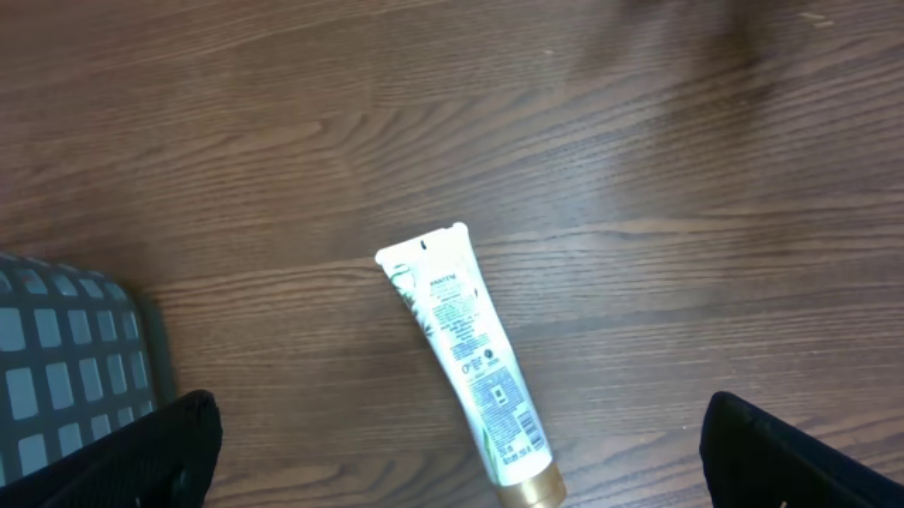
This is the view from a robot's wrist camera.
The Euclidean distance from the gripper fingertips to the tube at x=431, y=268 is 25 cm.
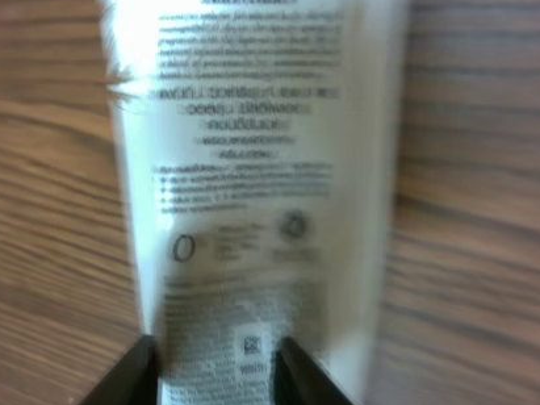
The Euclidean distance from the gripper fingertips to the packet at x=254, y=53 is 7 cm.
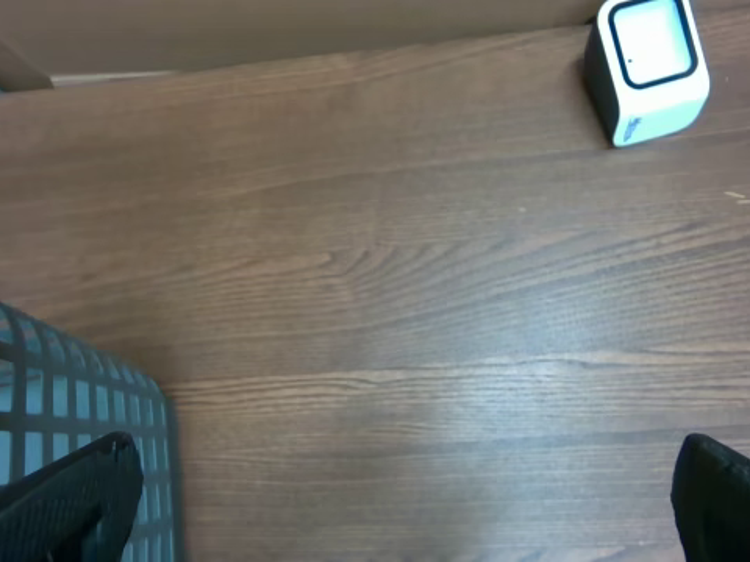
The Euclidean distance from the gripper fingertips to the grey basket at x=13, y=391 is 27 cm.
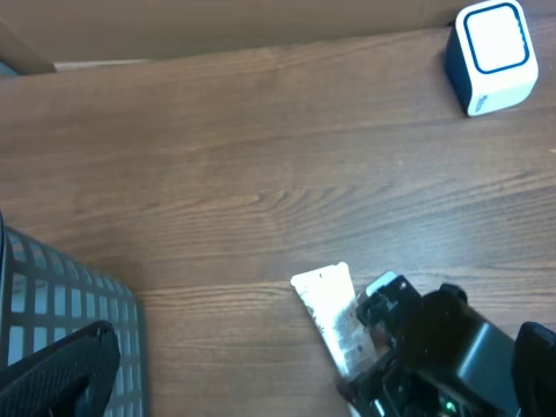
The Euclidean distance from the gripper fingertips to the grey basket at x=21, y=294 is 27 cm.
